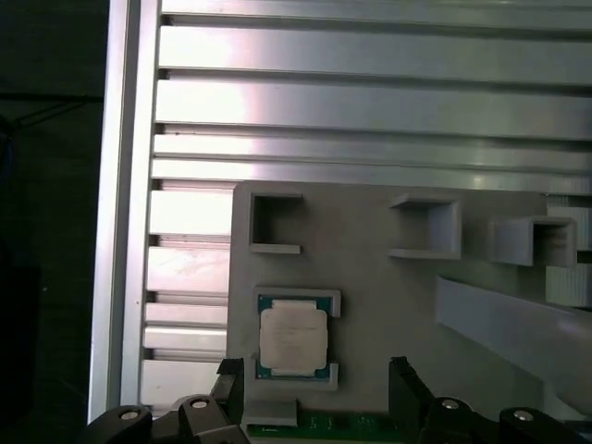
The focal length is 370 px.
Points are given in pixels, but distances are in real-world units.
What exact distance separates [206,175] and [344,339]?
0.149 meters

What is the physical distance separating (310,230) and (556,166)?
0.599 feet

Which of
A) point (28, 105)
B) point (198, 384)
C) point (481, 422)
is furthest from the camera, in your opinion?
point (28, 105)

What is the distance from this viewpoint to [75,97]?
1009 millimetres

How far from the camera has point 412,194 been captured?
215 mm

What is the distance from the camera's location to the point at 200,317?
0.257m

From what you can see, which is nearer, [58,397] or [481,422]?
[481,422]

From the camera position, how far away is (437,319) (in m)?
0.248

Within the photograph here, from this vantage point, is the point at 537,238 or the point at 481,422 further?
the point at 537,238

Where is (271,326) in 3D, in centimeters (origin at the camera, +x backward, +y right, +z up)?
(-23.4, -1.4, -6.4)

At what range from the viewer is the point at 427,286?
25.0 cm

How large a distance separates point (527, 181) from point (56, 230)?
1.237 m

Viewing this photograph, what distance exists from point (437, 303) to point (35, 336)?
4.118 ft

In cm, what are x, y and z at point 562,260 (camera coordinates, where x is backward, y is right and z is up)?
(-21.7, 16.0, -2.1)

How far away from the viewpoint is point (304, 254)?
25.1 centimetres

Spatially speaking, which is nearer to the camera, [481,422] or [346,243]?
[481,422]

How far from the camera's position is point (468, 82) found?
10.32 inches

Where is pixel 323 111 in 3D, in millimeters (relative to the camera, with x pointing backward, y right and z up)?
(-261, 21, 81)

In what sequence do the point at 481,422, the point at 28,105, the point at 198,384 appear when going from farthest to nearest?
1. the point at 28,105
2. the point at 198,384
3. the point at 481,422

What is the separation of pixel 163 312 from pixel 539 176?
0.932ft

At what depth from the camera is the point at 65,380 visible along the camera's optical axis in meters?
1.093

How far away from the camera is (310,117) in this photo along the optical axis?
261mm

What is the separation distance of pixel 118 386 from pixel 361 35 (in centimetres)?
30.3
